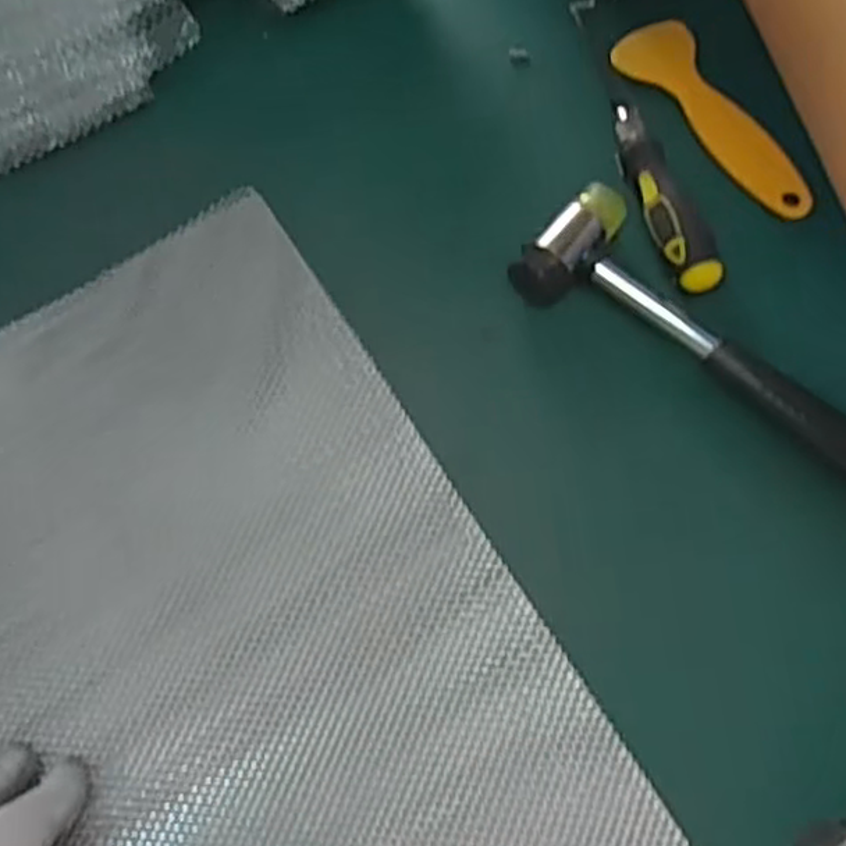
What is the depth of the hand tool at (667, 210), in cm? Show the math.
Edges: (612, 104), (715, 291)
Physical size across the line of sight ~ 9.9 cm
Size in the image = sqrt((715 - 612)**2 + (291 - 104)**2) = 213 px
Focal length ~ 940 px
Distance from the camera = focal length * physical size / size in the image = 940 * 9.9 / 213 = 43.7 cm
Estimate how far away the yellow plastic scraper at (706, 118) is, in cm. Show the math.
Edges: (624, 35), (812, 212)
Physical size across the line of sight ~ 12.6 cm
Size in the image = sqrt((812 - 624)**2 + (212 - 35)**2) = 258 px
Distance from the camera = focal length * physical size / size in the image = 940 * 12.6 / 258 = 45.9 cm
